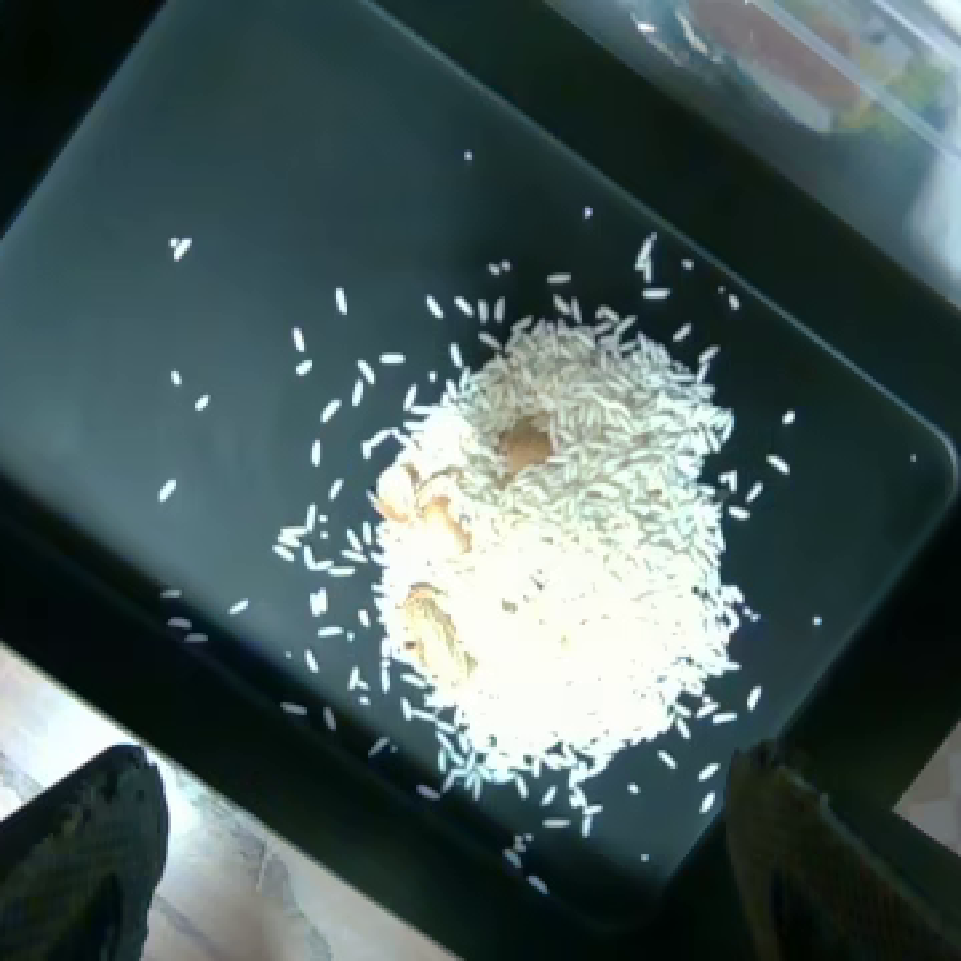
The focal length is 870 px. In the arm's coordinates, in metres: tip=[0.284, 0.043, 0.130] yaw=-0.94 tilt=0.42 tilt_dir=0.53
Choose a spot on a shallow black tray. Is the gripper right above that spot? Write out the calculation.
Shallow black tray: at (113, 348)
Where the gripper would land: (413, 591)
Error right in the picture ≈ -0.079 m
Error up in the picture ≈ 0.063 m
Picture right, in the arm's axes = (cos(yaw), sin(yaw)) = (cos(-0.94), sin(-0.94)) = (0.590, -0.808)
Picture up, in the arm's axes = (-sin(yaw), cos(yaw)) = (0.808, 0.590)
Move = error right · picture right + error up · picture up = -0.079 · (0.590, -0.808) + 0.063 · (0.808, 0.590) = (0.004, 0.101) m
Target = tip + move = (0.284, 0.043) + (0.004, 0.101) = (0.288, 0.144) m
Distance to move = √(0.004² + 0.101²) = 0.101 m
Lined up (within 0.02 m)? 0.101 ≥ 0.02, so no
